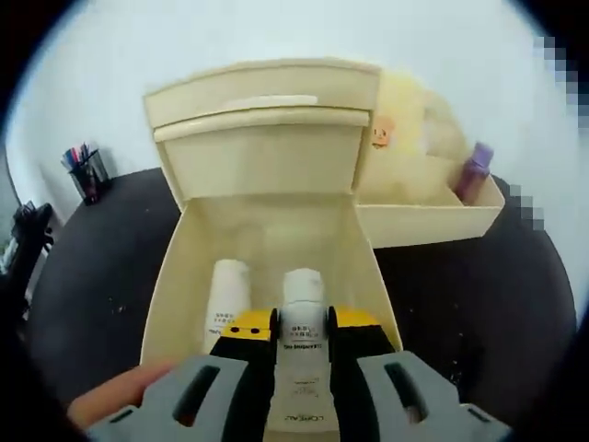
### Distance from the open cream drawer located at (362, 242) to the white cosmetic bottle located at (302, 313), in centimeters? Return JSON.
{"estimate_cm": 5.6}

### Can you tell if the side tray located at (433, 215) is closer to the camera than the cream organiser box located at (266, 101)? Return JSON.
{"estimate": false}

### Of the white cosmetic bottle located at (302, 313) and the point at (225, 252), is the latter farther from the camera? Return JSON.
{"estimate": true}

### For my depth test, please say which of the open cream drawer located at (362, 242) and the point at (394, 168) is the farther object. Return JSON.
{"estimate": "point at (394, 168)"}

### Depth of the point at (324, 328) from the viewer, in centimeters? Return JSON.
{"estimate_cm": 9.9}

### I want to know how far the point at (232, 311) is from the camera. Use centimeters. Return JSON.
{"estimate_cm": 10.8}

